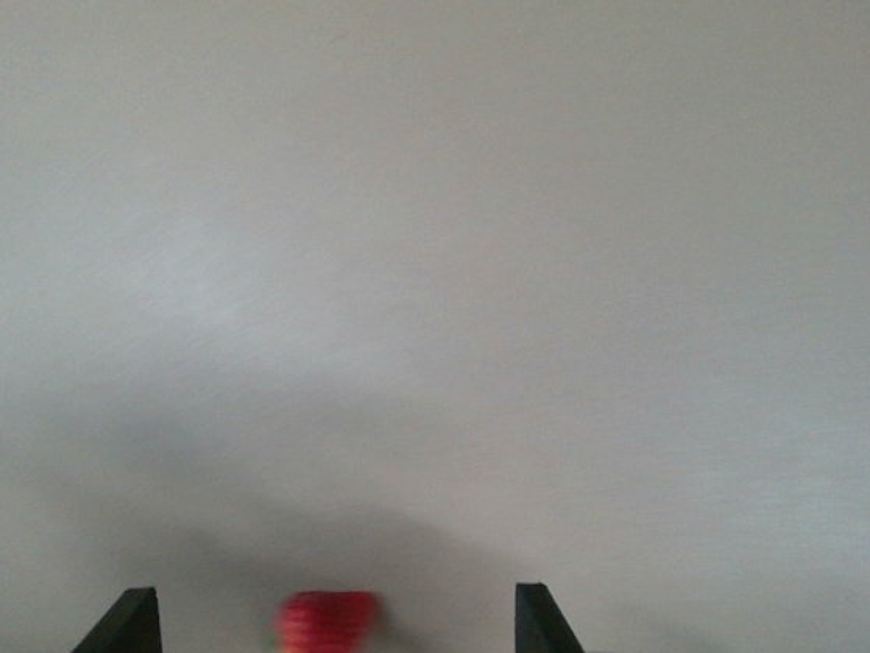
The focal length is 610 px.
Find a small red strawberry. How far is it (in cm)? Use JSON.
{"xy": [320, 627], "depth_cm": 20.2}
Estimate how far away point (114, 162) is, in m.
0.264
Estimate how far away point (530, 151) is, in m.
0.223
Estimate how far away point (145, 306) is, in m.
0.252
